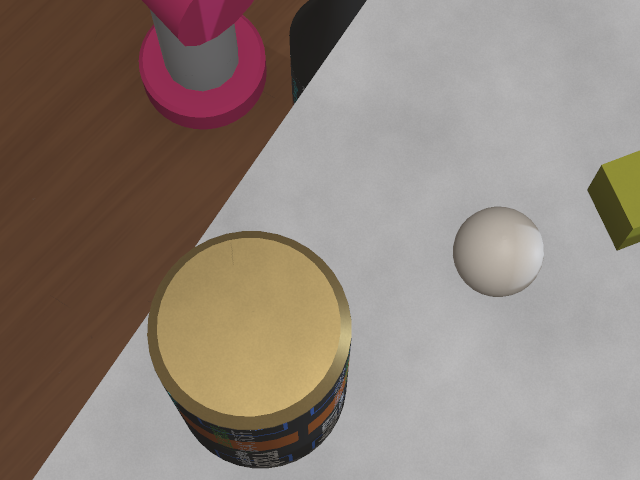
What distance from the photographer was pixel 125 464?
54.8 centimetres

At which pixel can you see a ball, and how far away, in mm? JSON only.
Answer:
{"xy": [498, 251], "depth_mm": 536}

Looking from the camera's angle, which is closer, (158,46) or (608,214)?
(608,214)

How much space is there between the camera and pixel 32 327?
1.090m

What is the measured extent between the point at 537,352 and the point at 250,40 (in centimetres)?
63.7

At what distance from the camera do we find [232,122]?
1.144 meters

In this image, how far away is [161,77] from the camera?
3.688 feet

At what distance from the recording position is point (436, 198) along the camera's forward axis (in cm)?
58.5

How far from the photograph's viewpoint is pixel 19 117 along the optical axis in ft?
3.774

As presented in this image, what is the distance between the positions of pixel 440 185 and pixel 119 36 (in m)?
0.657

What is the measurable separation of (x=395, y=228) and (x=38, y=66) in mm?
673

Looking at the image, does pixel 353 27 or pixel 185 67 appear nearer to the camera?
pixel 353 27

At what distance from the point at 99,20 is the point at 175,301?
0.774 meters

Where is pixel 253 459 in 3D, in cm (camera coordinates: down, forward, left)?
(9.0, 51.7, 2.7)

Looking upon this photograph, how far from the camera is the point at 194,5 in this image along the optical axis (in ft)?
3.064

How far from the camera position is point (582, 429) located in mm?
552

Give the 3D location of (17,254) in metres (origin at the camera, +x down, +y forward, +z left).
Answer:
(0.013, 1.110, 0.266)
